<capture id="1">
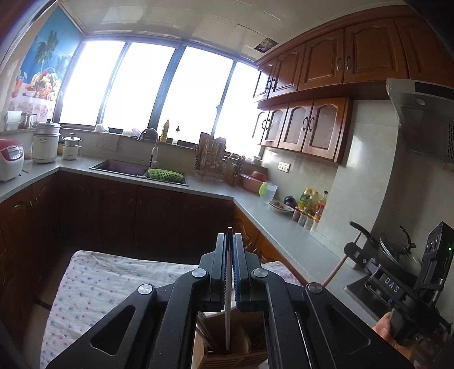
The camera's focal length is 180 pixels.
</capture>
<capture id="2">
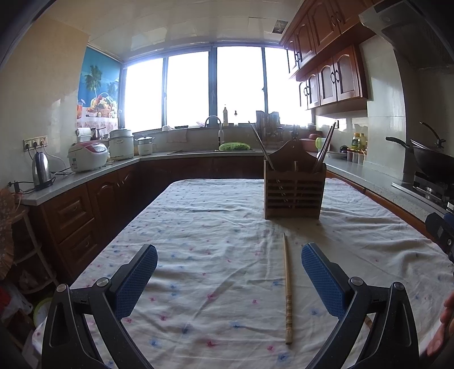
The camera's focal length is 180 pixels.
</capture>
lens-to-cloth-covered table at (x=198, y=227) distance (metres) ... 0.392
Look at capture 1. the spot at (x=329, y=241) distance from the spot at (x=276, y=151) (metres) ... 1.172
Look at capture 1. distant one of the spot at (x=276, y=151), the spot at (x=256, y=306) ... spot at (x=276, y=151)
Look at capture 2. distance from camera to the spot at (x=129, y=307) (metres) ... 0.064
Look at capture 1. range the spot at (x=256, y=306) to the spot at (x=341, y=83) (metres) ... 1.035
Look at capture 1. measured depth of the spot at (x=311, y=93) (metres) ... 0.919
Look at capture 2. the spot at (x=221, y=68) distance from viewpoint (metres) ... 1.795
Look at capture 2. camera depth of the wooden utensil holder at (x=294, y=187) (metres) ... 0.433
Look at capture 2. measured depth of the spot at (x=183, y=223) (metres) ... 0.409
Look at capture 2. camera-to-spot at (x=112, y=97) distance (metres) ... 1.762
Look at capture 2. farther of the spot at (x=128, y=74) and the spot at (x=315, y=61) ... spot at (x=128, y=74)
